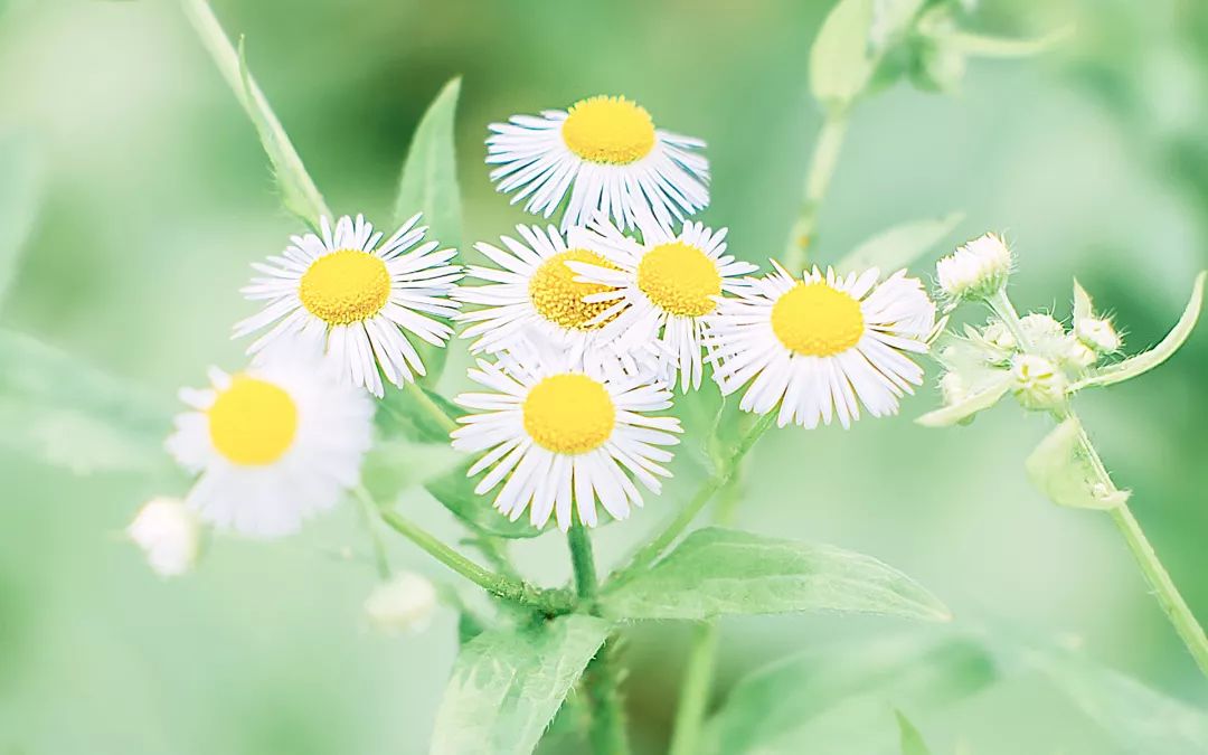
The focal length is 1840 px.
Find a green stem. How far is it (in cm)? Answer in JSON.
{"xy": [692, 505], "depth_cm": 15.7}
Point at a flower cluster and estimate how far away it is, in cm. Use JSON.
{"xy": [538, 336], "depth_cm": 15.1}
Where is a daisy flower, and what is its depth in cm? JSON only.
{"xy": [821, 345], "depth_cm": 14.7}
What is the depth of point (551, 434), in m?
0.145
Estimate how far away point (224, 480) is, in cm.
13.2
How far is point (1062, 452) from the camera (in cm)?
14.3
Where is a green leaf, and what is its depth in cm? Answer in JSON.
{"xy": [765, 582], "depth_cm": 15.0}
